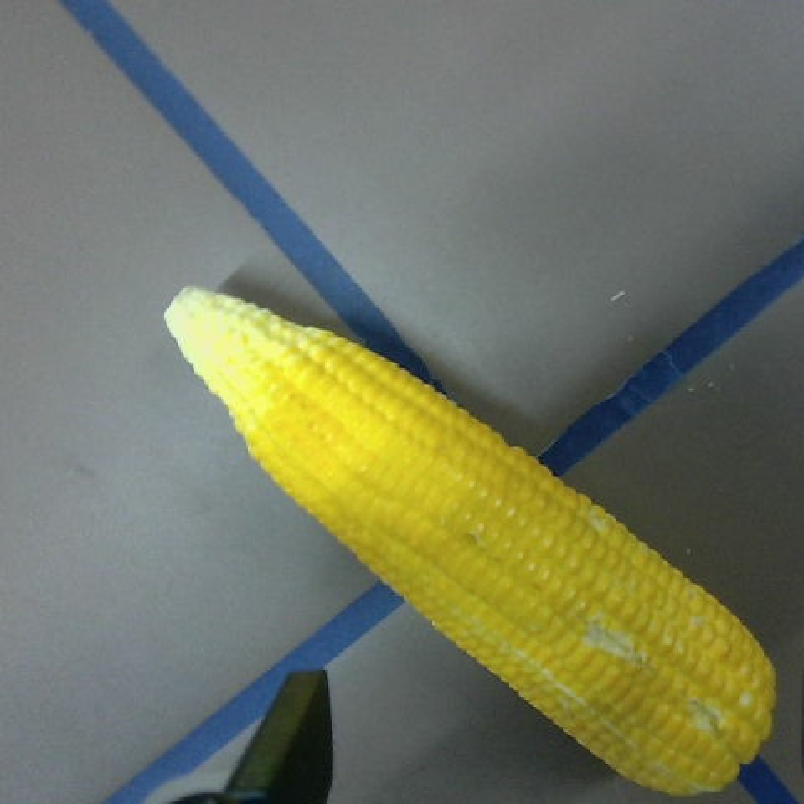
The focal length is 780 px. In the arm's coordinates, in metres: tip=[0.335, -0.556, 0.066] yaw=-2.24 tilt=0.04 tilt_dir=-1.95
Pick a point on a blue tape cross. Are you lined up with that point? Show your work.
Blue tape cross: at (682, 360)
Where the gripper would land: (549, 638)
Offset right in the picture ≈ 0.043 m
Offset up in the picture ≈ 0.063 m
Picture right, in the arm's axes = (cos(yaw), sin(yaw)) = (cos(-2.24), sin(-2.24)) = (-0.620, -0.784)
Picture up, in the arm's axes = (-sin(yaw), cos(yaw)) = (0.784, -0.620)
Move = offset right × picture right + offset up × picture up = 0.043 × (-0.620, -0.784) + 0.063 × (0.784, -0.620) = (0.023, -0.073) m
Goal = tip + move = (0.335, -0.556) + (0.023, -0.073) = (0.358, -0.629) m
Length of the move = √(0.023² + (-0.073)²) = 0.077 m
Lined up (within 0.02 m)? 0.077 ≥ 0.02, so no
